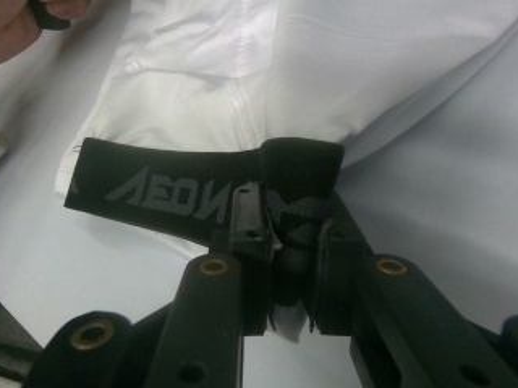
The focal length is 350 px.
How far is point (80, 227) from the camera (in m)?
0.20
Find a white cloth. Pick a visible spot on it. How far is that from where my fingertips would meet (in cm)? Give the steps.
Where the fingertips would meet: at (274, 214), depth ≈ 11.2 cm
White cloth: at (238, 73), depth ≈ 17.1 cm
Forward = object depth − fingertip depth = 17.1 − 11.2 = 5.9 cm
Right of the fingertips ≈ -1.3 cm
Down from the fingertips ≈ -6.5 cm
Total distance = √(forward² + right² + down²) = √(5.9² + (-1.3)² + (-6.5)²) = 8.9 cm
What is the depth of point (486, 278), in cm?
11.3
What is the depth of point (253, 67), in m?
0.17
